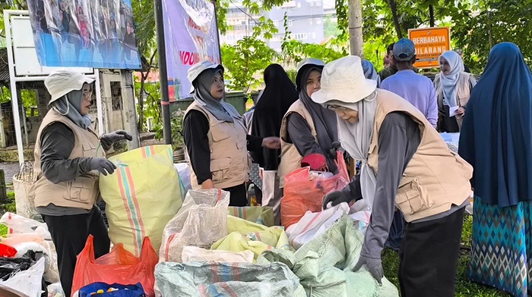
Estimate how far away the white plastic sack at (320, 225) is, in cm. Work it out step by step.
Edge pixels: (289, 243), (347, 204)
Physical size: about 37.9 cm
Size in the image = sqrt((347 - 289)^2 + (243 - 204)^2) = 70 px
Focal length: about 480 px
Depth = focal length * physical size / size in the image = 480 * 37.9 / 70 = 259.9 cm
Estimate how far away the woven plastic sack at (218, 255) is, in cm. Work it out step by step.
Edge pixels: (181, 254), (254, 255)
Physical size: about 31.9 cm
Size in the image = sqrt((254 - 181)^2 + (255 - 254)^2) = 73 px
Depth = focal length * physical size / size in the image = 480 * 31.9 / 73 = 209.8 cm
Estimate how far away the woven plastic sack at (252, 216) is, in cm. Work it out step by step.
Edge pixels: (227, 214), (273, 216)
Physical size: about 28.5 cm
Size in the image = sqrt((273 - 227)^2 + (216 - 214)^2) = 46 px
Depth = focal length * physical size / size in the image = 480 * 28.5 / 46 = 297.4 cm
